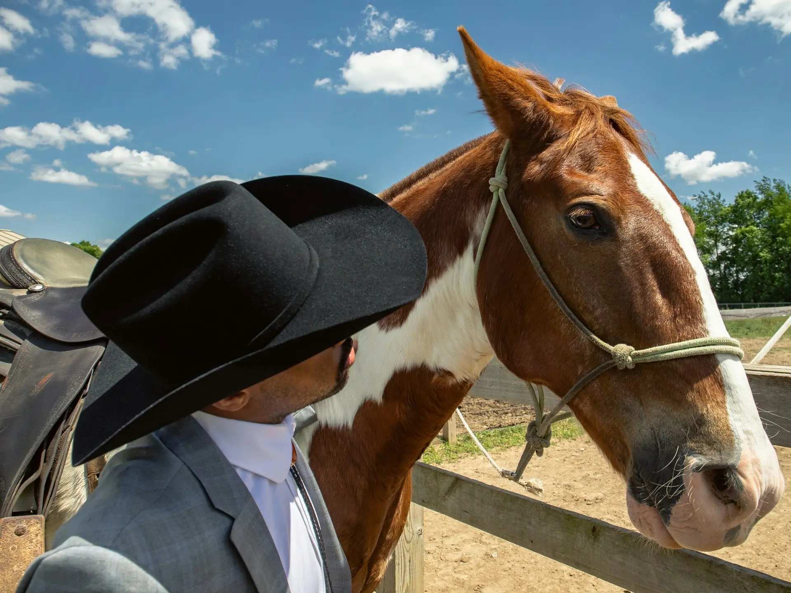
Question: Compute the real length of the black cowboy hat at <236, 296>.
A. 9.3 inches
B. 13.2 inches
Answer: B

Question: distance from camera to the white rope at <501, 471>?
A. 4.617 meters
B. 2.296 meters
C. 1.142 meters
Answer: C

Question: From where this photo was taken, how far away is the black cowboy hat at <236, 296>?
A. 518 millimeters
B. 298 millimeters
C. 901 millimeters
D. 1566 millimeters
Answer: A

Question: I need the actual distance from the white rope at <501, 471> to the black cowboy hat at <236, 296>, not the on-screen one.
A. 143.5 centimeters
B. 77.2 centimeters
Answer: B

